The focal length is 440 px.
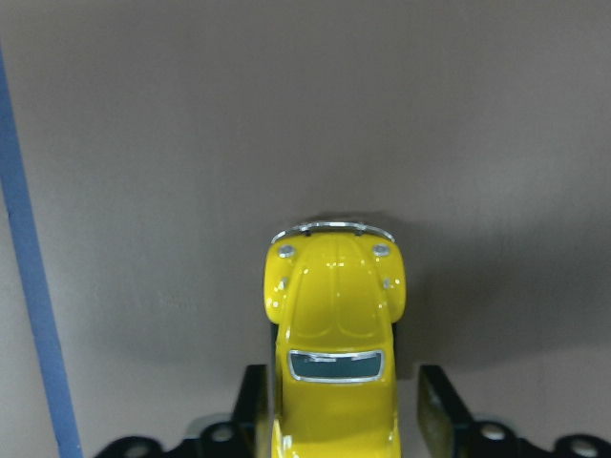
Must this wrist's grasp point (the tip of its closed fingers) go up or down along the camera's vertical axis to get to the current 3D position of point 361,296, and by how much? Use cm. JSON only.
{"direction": "up", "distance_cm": 3.7}

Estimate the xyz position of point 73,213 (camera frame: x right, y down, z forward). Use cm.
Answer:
(-8.9, -0.7, 16.7)

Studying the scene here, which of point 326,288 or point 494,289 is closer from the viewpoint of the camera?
point 326,288

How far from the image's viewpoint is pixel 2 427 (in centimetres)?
18.3

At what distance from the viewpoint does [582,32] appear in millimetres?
151

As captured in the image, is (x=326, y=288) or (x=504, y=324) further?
(x=504, y=324)

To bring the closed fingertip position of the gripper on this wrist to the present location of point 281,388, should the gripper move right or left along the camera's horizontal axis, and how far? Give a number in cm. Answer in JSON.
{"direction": "left", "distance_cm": 2.1}

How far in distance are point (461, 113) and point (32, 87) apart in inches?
6.09

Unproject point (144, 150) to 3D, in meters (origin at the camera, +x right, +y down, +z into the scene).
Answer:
(-0.060, -0.030, 0.162)

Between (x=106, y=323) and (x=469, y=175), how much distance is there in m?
0.149

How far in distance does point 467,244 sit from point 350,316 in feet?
0.192

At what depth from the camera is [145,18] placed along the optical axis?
0.509 ft

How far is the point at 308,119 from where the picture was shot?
0.521 ft

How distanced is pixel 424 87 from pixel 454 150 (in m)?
0.025

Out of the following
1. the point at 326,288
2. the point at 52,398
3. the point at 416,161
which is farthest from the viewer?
the point at 52,398

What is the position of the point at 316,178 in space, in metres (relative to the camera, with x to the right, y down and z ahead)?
(0.003, -0.019, 0.162)

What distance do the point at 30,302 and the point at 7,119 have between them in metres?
0.070

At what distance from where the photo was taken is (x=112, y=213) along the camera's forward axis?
0.167 metres

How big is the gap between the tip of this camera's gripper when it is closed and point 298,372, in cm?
3.5

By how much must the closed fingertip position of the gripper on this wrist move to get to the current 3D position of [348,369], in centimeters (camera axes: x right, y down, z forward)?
(0.0, -1.6, -2.7)

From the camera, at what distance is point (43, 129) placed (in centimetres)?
16.2

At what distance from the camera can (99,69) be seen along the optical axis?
6.23 inches

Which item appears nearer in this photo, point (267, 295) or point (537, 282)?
point (267, 295)

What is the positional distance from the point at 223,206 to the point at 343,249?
5.1 centimetres

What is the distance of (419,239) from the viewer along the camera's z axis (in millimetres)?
165

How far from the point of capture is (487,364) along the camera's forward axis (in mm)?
171

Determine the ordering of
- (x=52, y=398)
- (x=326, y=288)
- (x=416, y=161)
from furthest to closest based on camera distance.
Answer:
(x=52, y=398) → (x=416, y=161) → (x=326, y=288)
